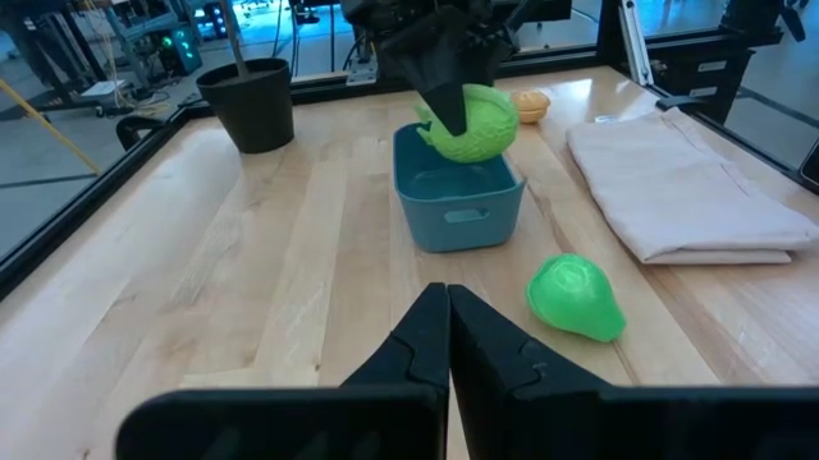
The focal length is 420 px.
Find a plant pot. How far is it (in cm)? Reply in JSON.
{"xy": [248, 101], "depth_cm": 51.5}
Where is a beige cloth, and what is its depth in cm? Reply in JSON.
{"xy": [689, 215], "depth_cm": 32.8}
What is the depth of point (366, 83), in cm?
71.2
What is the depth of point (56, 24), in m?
3.449
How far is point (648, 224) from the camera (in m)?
0.325
